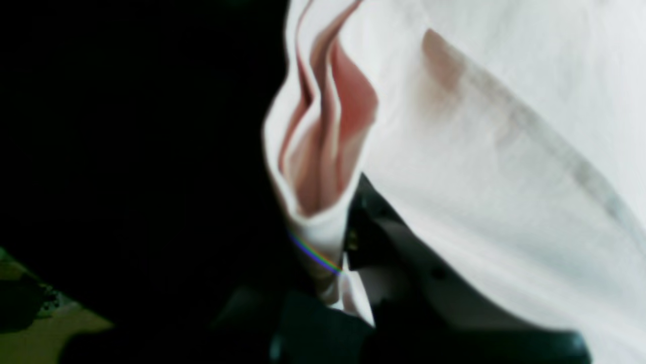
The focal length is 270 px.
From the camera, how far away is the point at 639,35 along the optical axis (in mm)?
160

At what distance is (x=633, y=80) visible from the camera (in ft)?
0.52

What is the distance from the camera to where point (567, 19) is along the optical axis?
0.510 ft

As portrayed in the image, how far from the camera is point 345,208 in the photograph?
0.312 ft

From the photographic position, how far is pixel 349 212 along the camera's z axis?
0.10 m

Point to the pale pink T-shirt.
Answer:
(504, 127)

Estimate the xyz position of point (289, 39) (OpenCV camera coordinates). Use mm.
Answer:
(-17, -64, 120)

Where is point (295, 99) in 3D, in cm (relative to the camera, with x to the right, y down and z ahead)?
(-1.4, -3.5, 11.3)

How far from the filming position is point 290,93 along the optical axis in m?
0.11

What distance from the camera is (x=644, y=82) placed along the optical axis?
0.16m

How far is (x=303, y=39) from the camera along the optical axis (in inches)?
4.67
